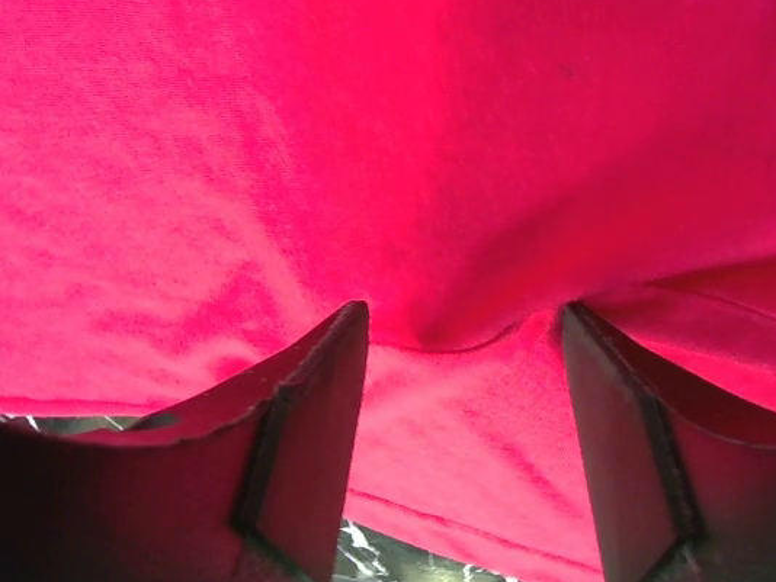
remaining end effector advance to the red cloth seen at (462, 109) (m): 0.019
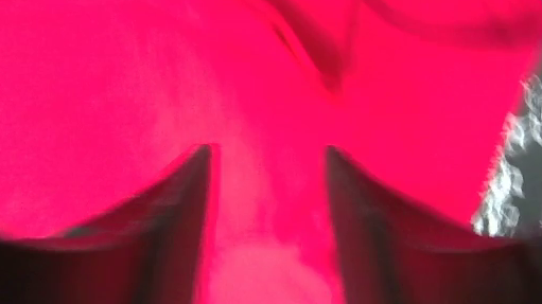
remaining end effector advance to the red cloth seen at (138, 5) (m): 0.109
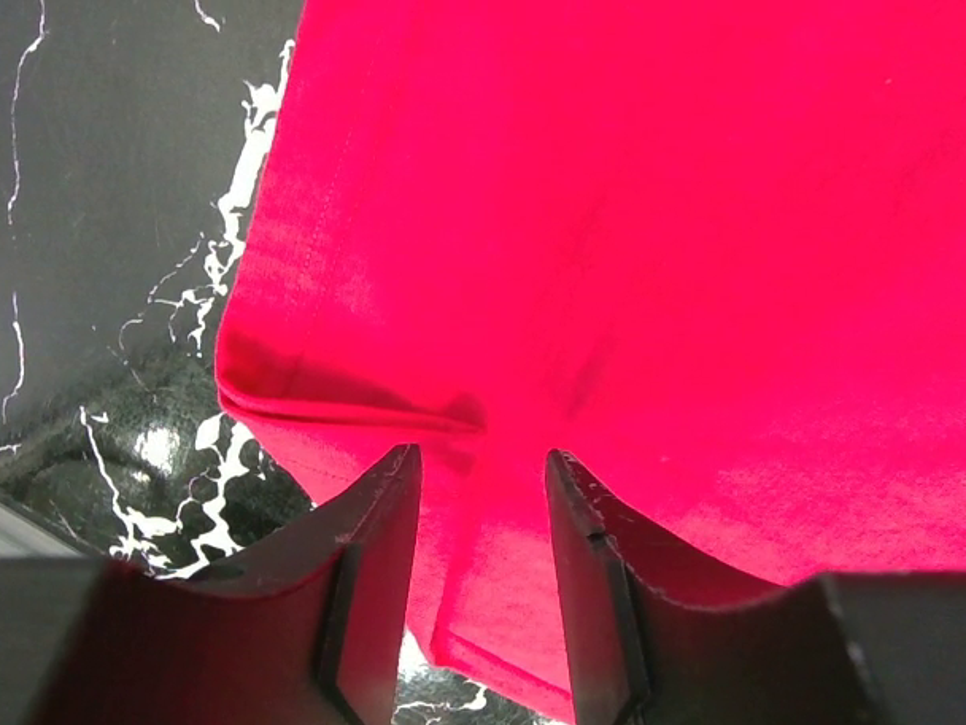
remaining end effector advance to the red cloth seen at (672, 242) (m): 0.027
